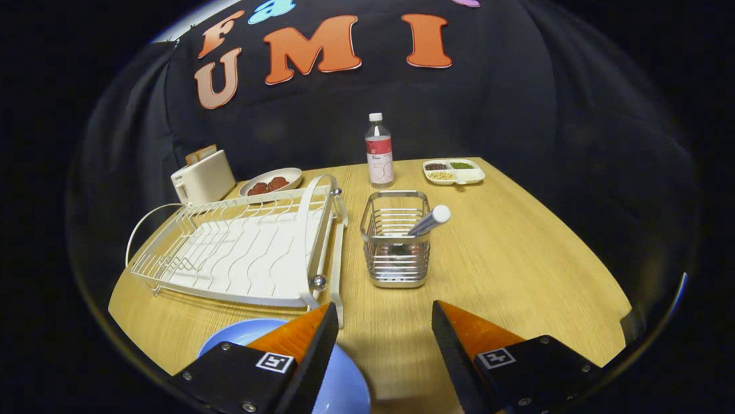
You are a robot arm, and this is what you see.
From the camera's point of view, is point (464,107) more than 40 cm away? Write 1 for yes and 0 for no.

1

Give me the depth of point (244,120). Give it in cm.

About 66.4 cm

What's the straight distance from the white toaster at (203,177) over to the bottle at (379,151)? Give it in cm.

About 49.4 cm

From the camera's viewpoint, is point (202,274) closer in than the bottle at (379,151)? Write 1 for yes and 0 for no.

1

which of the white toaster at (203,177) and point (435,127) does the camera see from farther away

Point (435,127)

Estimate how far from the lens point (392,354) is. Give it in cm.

About 15.8 cm

